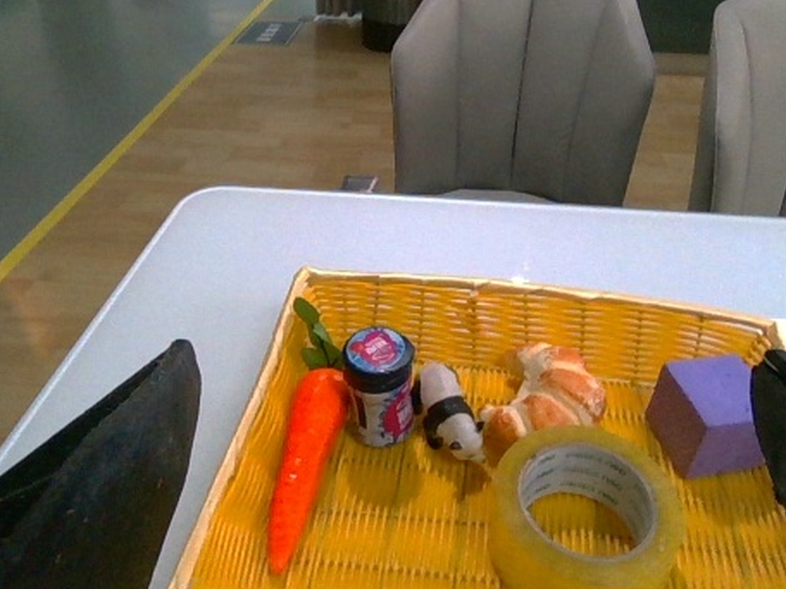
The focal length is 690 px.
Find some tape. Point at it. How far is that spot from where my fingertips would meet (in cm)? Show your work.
Where the fingertips would meet: pixel (466, 369), depth ≈ 10.2 cm
Tape: pixel (571, 582), depth ≈ 37.0 cm
Forward = object depth - fingertip depth = 37.0 - 10.2 = 26.8 cm
Right of the fingertips ≈ 8.1 cm
Down from the fingertips ≈ 17.2 cm
Straight-line distance = √(forward² + right² + down²) = √(26.8² + 8.1² + 17.2²) = 32.9 cm
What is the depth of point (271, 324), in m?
0.636
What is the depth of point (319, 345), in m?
0.522
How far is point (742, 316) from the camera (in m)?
0.545
